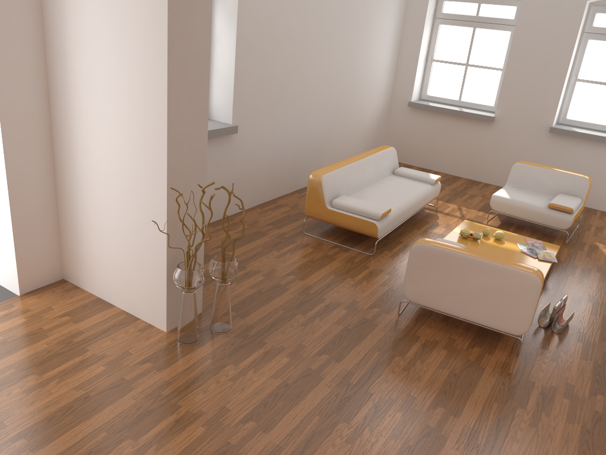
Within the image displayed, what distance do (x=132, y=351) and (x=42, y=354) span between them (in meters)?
0.53

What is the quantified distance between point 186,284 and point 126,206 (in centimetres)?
67

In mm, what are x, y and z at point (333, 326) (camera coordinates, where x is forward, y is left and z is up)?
(3844, -223, -722)

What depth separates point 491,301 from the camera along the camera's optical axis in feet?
12.0

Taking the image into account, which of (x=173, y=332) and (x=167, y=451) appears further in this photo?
(x=173, y=332)

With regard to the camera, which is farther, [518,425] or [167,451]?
[518,425]

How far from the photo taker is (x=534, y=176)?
647cm

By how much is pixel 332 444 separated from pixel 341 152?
5272 mm

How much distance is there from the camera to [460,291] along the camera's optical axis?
3.74m

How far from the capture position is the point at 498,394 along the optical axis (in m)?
3.30

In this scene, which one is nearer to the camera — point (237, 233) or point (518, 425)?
point (518, 425)

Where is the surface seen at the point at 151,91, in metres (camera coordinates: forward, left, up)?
(3.04, 0.88, 0.79)

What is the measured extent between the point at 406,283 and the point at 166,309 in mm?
1741

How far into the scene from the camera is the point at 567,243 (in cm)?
593

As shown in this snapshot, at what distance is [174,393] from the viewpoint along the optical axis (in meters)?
3.01

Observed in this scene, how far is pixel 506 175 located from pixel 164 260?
6.03m

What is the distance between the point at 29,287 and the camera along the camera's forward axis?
12.6 ft

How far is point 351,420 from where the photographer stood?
2.96 m

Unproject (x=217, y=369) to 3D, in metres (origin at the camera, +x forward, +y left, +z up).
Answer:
(3.25, 0.53, -0.88)

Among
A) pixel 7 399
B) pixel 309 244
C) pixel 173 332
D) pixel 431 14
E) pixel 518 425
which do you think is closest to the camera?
pixel 7 399

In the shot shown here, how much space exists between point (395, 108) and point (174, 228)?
5969 mm

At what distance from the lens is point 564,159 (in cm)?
736

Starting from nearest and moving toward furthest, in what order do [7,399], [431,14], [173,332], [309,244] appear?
[7,399], [173,332], [309,244], [431,14]
